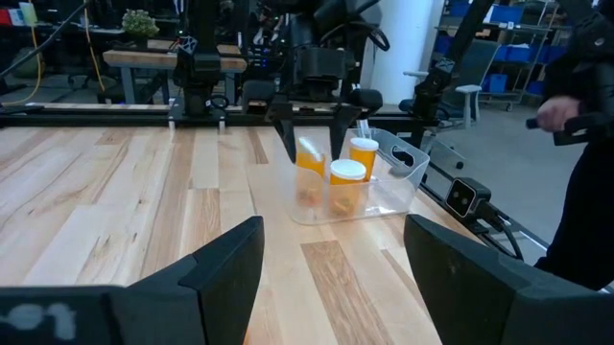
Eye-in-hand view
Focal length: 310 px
Tell me: the spot at pixel <425, 209> or the spot at pixel <245, 291>, which is nearer the camera?
spot at pixel <245, 291>
How much greater is the camera distance to the spot at pixel <379, 283> than to the spot at pixel <479, 278>, in mm? Leave out the unit.
257
Depth comparison between the spot at pixel <479, 162> and the spot at pixel <355, 45>: which is farther?
spot at pixel <479, 162>
